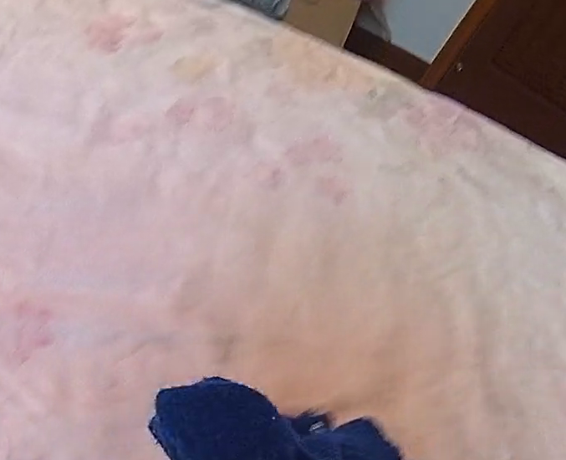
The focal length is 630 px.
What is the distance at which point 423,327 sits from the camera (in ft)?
1.094

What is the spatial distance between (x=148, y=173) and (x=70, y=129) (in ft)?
0.169

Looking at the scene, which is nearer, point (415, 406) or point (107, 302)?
point (107, 302)

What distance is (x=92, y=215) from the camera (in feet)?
0.935

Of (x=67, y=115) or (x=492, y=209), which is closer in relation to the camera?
(x=67, y=115)

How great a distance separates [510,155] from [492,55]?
188.1cm

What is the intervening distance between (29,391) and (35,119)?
16.7 centimetres

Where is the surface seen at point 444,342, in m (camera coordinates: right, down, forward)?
(0.089, 0.061, 0.331)

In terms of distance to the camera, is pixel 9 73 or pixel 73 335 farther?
pixel 9 73

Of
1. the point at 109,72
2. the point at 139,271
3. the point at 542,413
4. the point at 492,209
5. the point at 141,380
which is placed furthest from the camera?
the point at 492,209

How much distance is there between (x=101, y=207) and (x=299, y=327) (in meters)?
0.111

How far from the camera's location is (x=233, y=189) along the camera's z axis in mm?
348

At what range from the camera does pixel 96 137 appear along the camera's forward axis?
1.080ft

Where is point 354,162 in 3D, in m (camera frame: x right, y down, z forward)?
(0.049, -0.047, 0.430)

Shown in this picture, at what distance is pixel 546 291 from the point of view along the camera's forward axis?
42.5 centimetres

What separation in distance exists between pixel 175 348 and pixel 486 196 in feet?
1.055

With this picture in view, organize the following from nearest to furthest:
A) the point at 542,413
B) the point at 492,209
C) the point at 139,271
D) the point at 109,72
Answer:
the point at 139,271 < the point at 542,413 < the point at 109,72 < the point at 492,209

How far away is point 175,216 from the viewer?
1.017ft

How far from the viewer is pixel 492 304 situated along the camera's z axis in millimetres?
380

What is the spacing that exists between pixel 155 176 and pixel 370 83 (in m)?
0.287

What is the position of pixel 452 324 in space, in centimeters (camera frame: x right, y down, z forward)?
(9.8, 5.3, 34.6)

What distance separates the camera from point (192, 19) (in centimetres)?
49.0

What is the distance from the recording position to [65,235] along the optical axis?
27.0cm
